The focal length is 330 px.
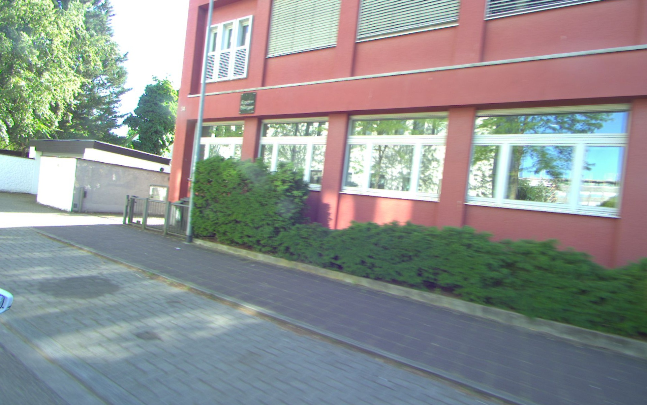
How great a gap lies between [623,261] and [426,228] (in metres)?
3.23

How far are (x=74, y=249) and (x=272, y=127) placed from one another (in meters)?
6.40

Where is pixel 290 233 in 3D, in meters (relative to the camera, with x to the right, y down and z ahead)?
(-0.72, 0.45, 7.06)

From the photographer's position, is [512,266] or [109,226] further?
[109,226]

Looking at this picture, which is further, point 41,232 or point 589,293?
point 41,232

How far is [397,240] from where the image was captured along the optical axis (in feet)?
19.5

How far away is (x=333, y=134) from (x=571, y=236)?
5512 millimetres

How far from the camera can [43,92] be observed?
17412 millimetres

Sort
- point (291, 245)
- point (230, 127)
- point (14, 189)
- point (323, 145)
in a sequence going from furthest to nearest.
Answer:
point (14, 189) > point (230, 127) > point (323, 145) > point (291, 245)

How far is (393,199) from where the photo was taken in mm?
7750

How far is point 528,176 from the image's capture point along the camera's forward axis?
11.1m

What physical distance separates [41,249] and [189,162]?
5626mm

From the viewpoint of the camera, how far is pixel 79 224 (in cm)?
960

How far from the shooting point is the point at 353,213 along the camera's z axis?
829 centimetres

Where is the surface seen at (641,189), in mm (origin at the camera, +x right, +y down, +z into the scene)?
(5215, -346, 5486)

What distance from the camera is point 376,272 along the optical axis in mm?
6046

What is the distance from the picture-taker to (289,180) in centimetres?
730

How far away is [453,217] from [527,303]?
246 cm

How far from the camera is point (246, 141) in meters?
10.1

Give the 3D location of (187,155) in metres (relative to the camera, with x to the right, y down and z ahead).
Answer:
(-4.75, -1.88, 11.52)

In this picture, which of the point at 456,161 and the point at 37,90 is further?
the point at 37,90

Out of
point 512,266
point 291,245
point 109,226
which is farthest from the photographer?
point 109,226

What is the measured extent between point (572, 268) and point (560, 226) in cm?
176
